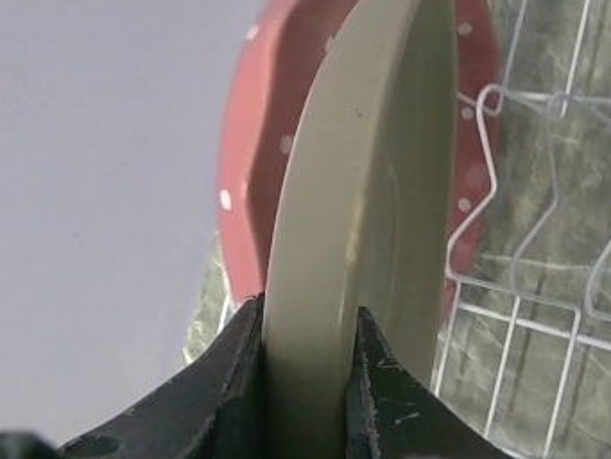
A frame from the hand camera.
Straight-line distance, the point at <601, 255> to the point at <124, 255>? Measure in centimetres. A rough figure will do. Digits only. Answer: 28
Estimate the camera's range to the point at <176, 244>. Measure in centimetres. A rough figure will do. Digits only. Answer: 47
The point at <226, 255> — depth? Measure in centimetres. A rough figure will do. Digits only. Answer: 23
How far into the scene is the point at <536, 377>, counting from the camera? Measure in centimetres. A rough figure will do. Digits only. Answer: 34
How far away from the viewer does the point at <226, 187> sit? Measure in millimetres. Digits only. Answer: 219
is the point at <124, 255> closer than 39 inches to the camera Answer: Yes
